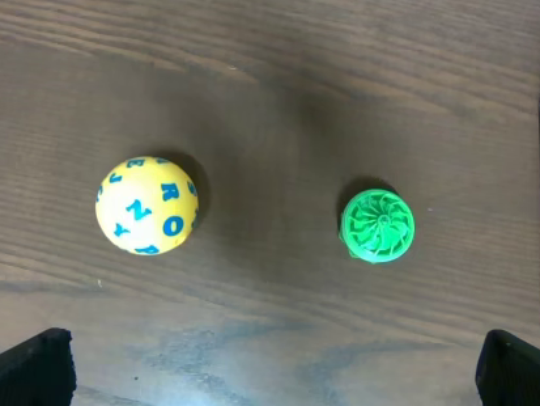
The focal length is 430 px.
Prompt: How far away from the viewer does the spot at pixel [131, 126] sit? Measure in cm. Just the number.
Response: 33.3

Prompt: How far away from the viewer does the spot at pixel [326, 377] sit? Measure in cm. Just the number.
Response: 29.9

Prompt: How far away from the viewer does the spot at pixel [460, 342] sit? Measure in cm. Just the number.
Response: 30.8

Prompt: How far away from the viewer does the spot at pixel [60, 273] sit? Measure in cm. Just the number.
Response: 30.6

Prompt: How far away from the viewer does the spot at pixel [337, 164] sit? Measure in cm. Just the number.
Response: 33.4

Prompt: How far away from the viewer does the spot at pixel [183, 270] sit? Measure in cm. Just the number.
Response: 31.1

